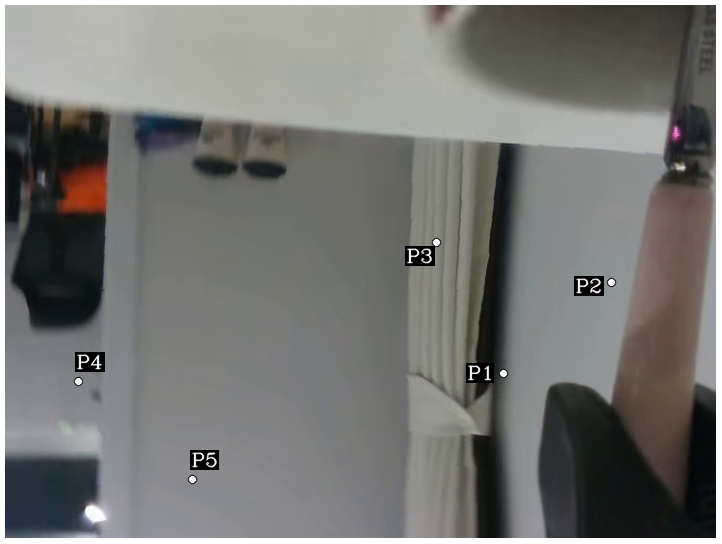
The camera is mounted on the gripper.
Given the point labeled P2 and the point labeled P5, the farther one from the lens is the point labeled P5.
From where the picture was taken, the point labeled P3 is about 1.4 metres away.
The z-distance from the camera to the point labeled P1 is 1.2 metres.
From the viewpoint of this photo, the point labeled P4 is 4.1 metres away.
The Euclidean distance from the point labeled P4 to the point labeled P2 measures 3.9 metres.
